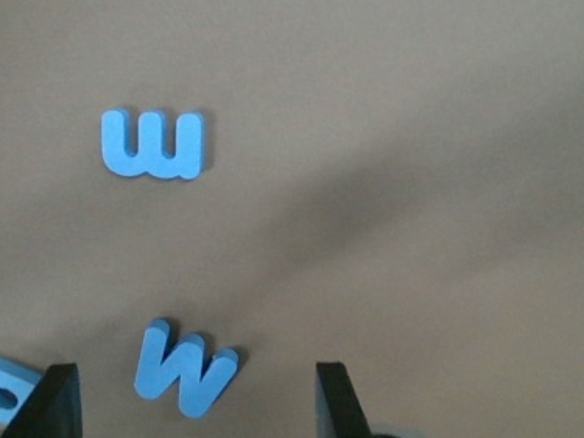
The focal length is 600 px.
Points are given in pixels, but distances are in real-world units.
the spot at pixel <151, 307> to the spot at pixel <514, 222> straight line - 14.2cm
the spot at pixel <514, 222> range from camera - 22.9cm
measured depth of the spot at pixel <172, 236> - 23.1cm
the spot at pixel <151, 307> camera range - 24.1cm
